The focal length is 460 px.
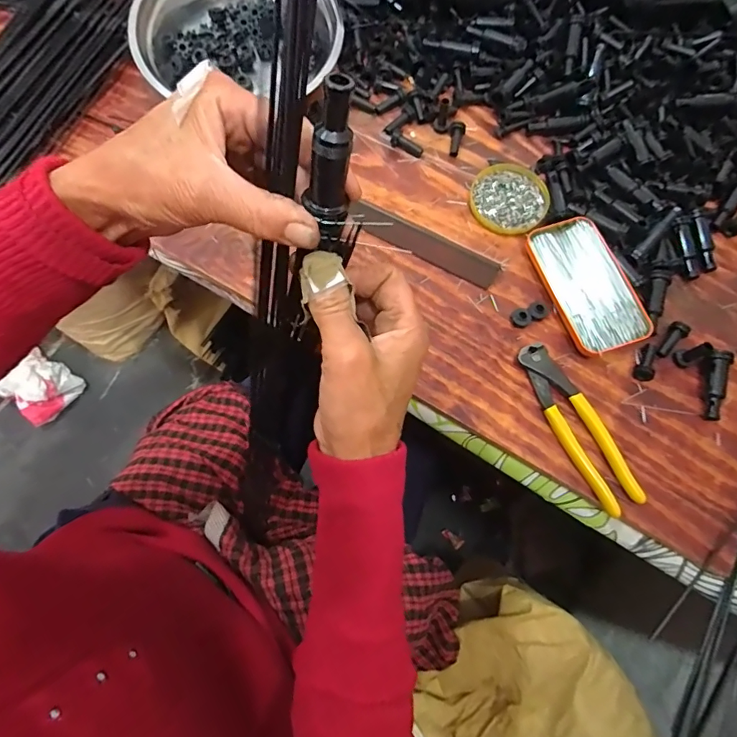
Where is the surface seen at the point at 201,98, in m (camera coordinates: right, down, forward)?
(-0.081, -0.131, 0.225)

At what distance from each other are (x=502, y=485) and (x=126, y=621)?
39.03 inches

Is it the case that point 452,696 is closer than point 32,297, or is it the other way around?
point 32,297

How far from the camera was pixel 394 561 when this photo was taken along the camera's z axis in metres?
0.27

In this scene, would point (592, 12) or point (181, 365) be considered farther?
point (181, 365)

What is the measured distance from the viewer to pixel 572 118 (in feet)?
1.75

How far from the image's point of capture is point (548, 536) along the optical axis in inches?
42.45

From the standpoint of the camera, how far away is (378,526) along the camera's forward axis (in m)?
0.25

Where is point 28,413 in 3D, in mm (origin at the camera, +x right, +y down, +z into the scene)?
(-824, 110, 1125)

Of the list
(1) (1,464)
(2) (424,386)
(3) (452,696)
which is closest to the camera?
(2) (424,386)

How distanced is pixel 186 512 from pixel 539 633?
1.480 ft

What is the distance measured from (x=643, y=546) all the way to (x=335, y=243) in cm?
40.0

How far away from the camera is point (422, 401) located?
1.440 feet

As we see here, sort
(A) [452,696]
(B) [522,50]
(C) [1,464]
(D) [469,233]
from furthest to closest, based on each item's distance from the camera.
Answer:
(C) [1,464]
(A) [452,696]
(B) [522,50]
(D) [469,233]

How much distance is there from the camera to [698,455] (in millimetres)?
432

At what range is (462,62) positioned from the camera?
55.6 cm

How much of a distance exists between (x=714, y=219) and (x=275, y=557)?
0.60 m

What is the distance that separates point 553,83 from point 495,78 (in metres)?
0.07

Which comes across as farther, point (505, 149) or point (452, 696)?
point (452, 696)

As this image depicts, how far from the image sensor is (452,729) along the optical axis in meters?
0.62

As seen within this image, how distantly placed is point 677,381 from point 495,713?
485mm

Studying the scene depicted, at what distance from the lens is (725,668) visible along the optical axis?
0.40 metres

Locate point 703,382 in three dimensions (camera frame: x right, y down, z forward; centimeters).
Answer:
(32.7, 1.4, 45.2)
